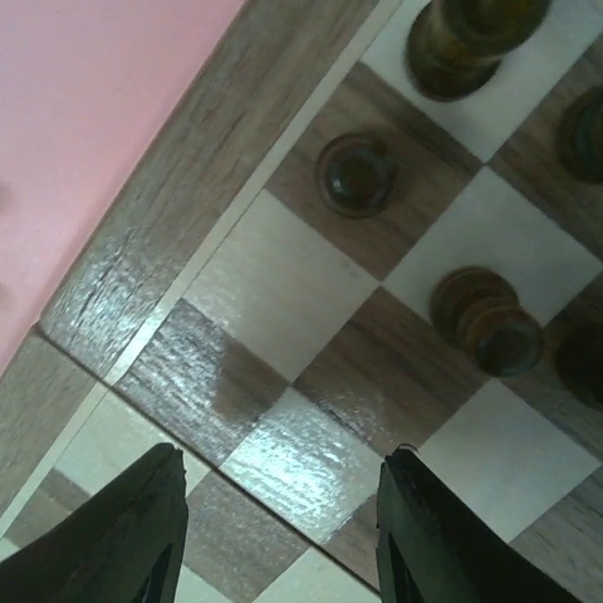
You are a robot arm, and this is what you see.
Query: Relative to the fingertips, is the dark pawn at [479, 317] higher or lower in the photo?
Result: higher
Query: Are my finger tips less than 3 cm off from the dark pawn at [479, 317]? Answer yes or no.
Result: no
